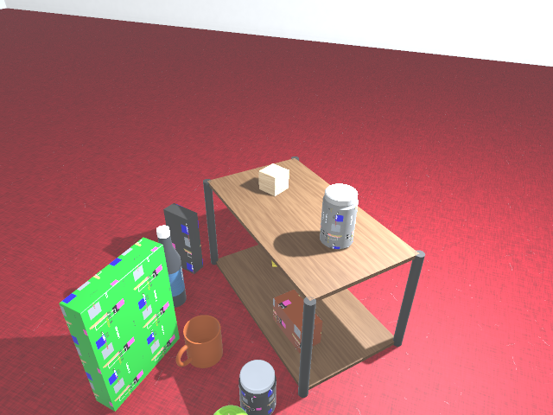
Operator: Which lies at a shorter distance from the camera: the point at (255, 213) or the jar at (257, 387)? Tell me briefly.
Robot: The jar at (257, 387), by the look of it.
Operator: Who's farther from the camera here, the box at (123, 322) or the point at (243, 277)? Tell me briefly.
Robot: That's the point at (243, 277).
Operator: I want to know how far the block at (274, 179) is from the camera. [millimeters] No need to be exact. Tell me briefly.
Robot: I'd estimate 1013 mm.
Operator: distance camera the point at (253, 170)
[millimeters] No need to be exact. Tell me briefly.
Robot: The camera is 1146 mm from the point at (253, 170).
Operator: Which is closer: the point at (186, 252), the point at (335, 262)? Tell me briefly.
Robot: The point at (335, 262).
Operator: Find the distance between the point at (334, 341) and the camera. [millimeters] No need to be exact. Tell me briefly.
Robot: I'd estimate 1008 mm.
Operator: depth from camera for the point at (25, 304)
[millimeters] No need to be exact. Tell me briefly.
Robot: Close to 1108 mm.
